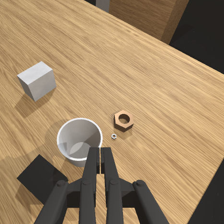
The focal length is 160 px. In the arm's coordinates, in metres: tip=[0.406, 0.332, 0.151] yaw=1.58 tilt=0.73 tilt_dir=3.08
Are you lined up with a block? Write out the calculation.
Block: pixel (40, 178)
Going straight down, the gripper lands at: (94, 183)
Error right in the picture ≈ -0.088 m
Error up in the picture ≈ 0.003 m
Picture right, in the arm's axes = (cos(yaw), sin(yaw)) = (cos(1.58), sin(1.58)) = (-0.009, 1.000)
Picture up, in the arm's axes = (-sin(yaw), cos(yaw)) = (-1.000, -0.009)
Move = error right × picture right + error up × picture up = -0.088 × (-0.009, 1.000) + 0.003 × (-1.000, -0.009) = (-0.002, -0.088) m
New position = tip + move = (0.406, 0.332) + (-0.002, -0.088) = (0.404, 0.244) m
Distance to move = √((-0.002)² + (-0.088)²) = 0.088 m
Lined up (within 0.02 m)? 0.088 ≥ 0.02, so no
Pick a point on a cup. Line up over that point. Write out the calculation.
Cup: pixel (78, 140)
Going straight down, the gripper lands at: (94, 183)
Error right in the picture ≈ -0.032 m
Error up in the picture ≈ 0.074 m
Picture right, in the arm's axes = (cos(yaw), sin(yaw)) = (cos(1.58), sin(1.58)) = (-0.009, 1.000)
Picture up, in the arm's axes = (-sin(yaw), cos(yaw)) = (-1.000, -0.009)
Move = error right × picture right + error up × picture up = -0.032 × (-0.009, 1.000) + 0.074 × (-1.000, -0.009) = (-0.074, -0.033) m
New position = tip + move = (0.406, 0.332) + (-0.074, -0.033) = (0.332, 0.299) m
Distance to move = √((-0.074)² + (-0.033)²) = 0.081 m
Already lined up (within 0.02 m)? 0.081 ≥ 0.02, so no
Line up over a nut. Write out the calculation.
Nut: pixel (114, 135)
Going straight down, the gripper lands at: (94, 183)
Error right in the picture ≈ 0.040 m
Error up in the picture ≈ 0.092 m
Picture right, in the arm's axes = (cos(yaw), sin(yaw)) = (cos(1.58), sin(1.58)) = (-0.009, 1.000)
Picture up, in the arm's axes = (-sin(yaw), cos(yaw)) = (-1.000, -0.009)
Move = error right × picture right + error up × picture up = 0.040 × (-0.009, 1.000) + 0.092 × (-1.000, -0.009) = (-0.092, 0.039) m
New position = tip + move = (0.406, 0.332) + (-0.092, 0.039) = (0.314, 0.371) m
Distance to move = √((-0.092)² + 0.039²) = 0.100 m
Already lined up (within 0.02 m)? 0.100 ≥ 0.02, so no
